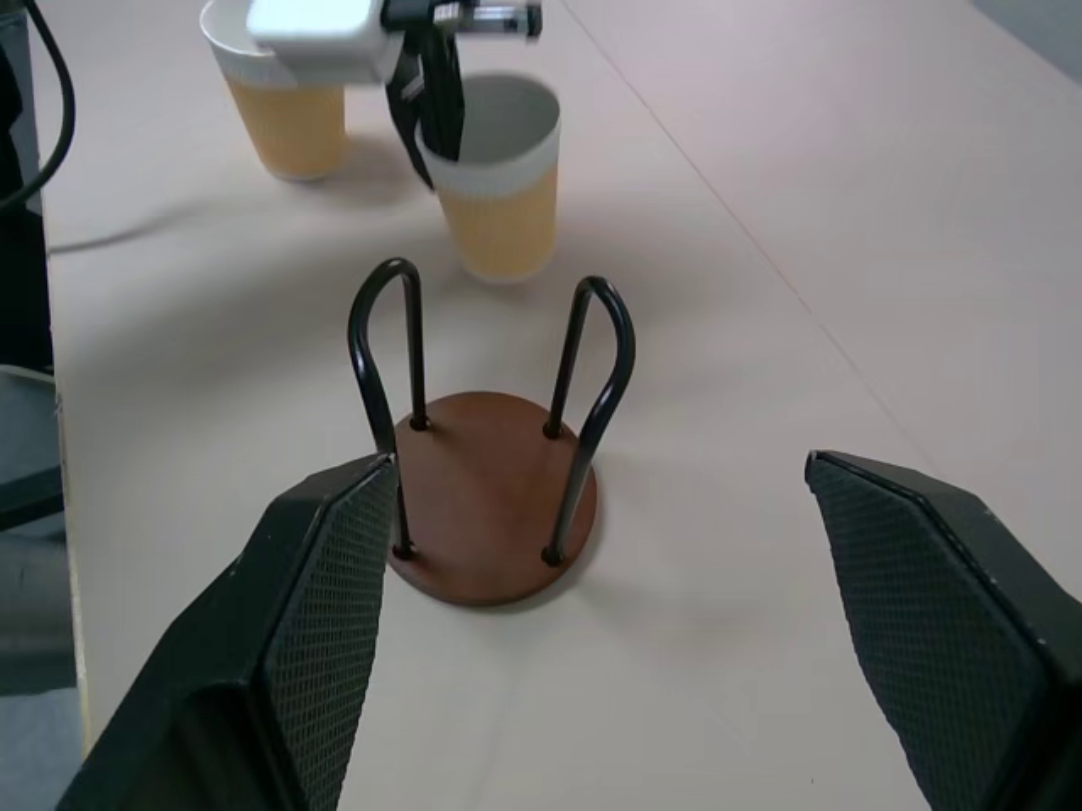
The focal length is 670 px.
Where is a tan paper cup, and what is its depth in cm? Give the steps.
Pixel: (497, 193)
Edges: (433, 179), (557, 179)
Span in pixels = 557 - 433 = 124 px
Actual span ~ 6.0 cm
Depth = focal length * actual span / span in pixels = 670 * 6.0 / 124 = 32.4 cm
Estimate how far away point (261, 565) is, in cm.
6.8
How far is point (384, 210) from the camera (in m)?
0.398
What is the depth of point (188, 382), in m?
0.327
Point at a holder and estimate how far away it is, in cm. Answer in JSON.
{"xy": [497, 480], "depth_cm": 30.5}
